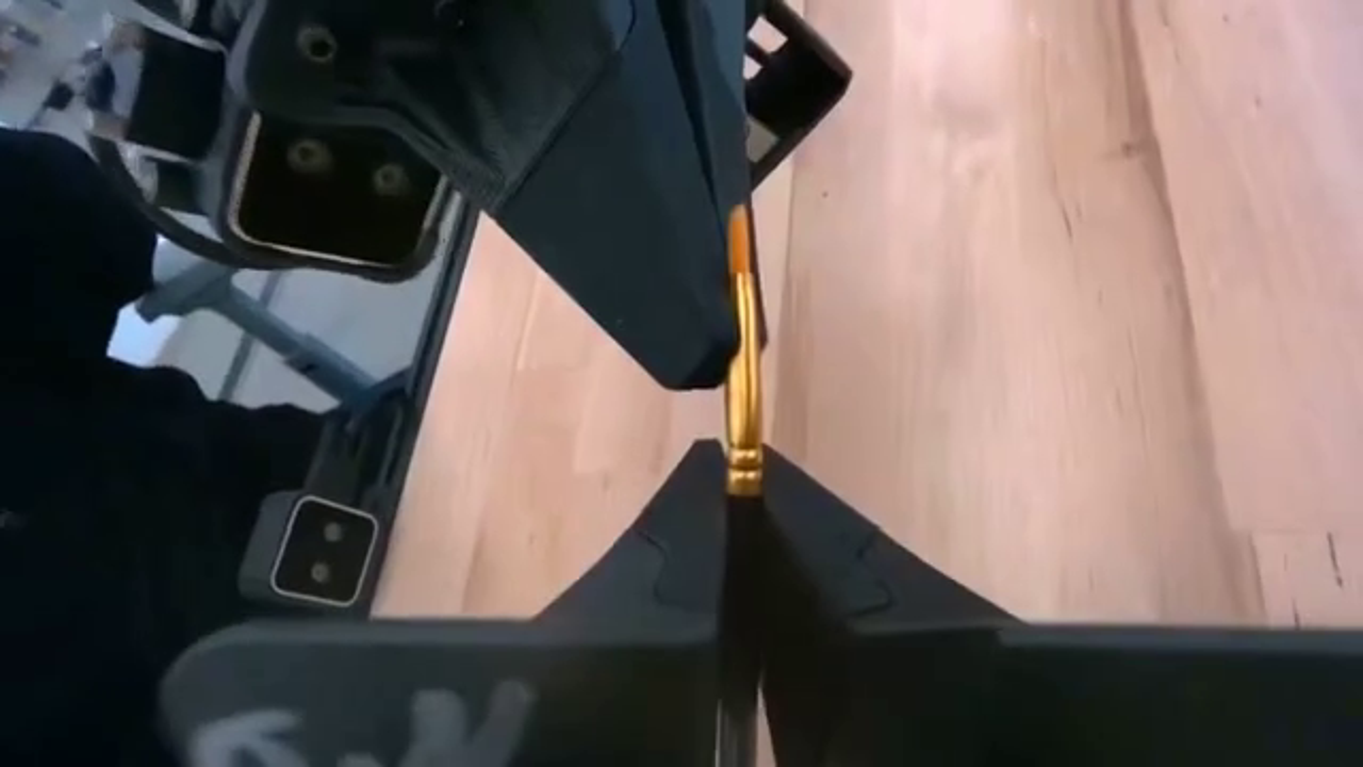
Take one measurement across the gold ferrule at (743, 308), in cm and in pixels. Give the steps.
True size ≈ 3.9 cm
Edge pixels: (743, 203), (743, 497)
Size in the image = 497 − 203 = 294 px
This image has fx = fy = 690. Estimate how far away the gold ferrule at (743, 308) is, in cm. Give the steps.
Depth = focal length × true size / size in the image = 690 × 3.9 / 294 = 9.2 cm
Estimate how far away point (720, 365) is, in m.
0.088
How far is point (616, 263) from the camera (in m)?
0.090
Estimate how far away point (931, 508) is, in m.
0.232
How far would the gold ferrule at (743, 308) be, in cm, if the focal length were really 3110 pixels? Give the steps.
Depth = focal length × true size / size in the image = 3110 × 3.9 / 294 = 41.3 cm
